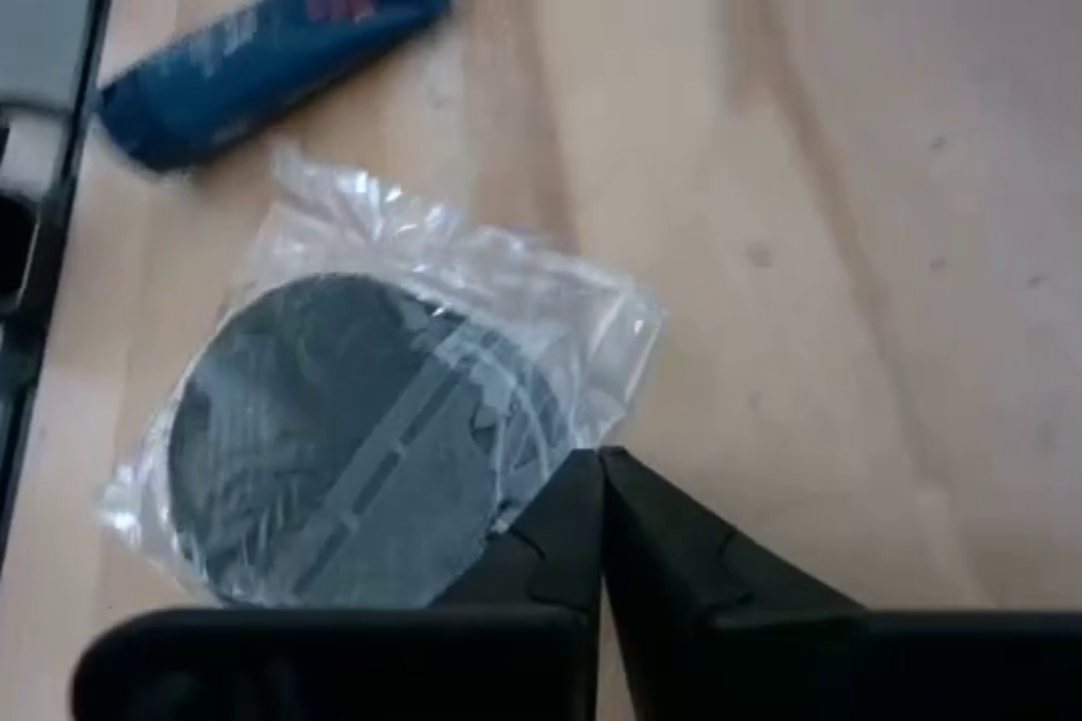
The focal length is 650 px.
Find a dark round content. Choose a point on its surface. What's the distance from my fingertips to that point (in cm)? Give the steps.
Where the fingertips would meet: at (595, 475), depth ≈ 10.9 cm
Dark round content: at (371, 439), depth ≈ 12.8 cm
Ahead = object depth − fingertip depth = 12.8 − 10.9 = 1.9 cm
Right of the fingertips ≈ -4.2 cm
Down from the fingertips ≈ -0.4 cm
Total distance = √(ahead² + right² + down²) = √(1.9² + (-4.2)² + (-0.4)²) = 4.6 cm
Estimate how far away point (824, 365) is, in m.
0.099
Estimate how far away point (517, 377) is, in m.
0.120
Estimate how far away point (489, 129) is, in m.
0.146
